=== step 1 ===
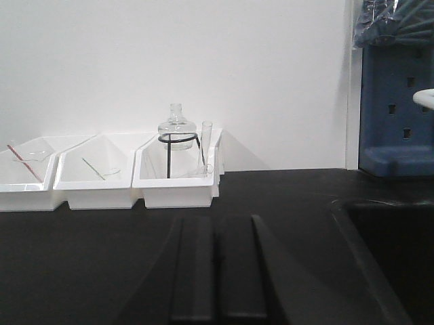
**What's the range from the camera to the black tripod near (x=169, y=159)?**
65.0 centimetres

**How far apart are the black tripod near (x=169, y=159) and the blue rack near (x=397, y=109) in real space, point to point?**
50.4 centimetres

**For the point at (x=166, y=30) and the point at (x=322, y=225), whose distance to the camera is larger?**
the point at (x=166, y=30)

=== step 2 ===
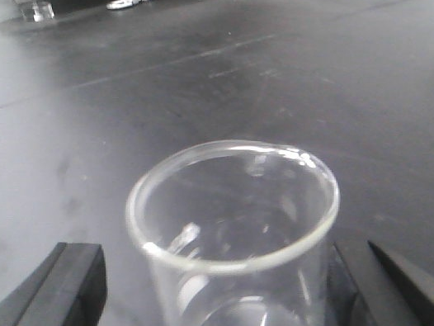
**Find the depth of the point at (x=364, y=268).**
9.6 centimetres

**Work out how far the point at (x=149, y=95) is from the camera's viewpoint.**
37.9 centimetres

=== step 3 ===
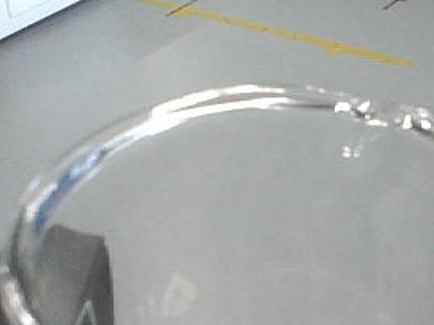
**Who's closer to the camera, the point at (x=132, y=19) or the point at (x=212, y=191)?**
the point at (x=212, y=191)

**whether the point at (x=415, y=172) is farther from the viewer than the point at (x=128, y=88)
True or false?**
false

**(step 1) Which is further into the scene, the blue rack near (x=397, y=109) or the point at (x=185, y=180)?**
the blue rack near (x=397, y=109)

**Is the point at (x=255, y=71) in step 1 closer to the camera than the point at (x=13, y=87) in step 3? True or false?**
true

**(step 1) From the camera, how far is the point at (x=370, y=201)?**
61.5 centimetres

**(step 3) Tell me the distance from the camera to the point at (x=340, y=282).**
12.5 centimetres

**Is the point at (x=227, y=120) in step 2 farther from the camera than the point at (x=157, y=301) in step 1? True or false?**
true

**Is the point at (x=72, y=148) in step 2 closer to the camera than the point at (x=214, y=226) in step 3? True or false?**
false

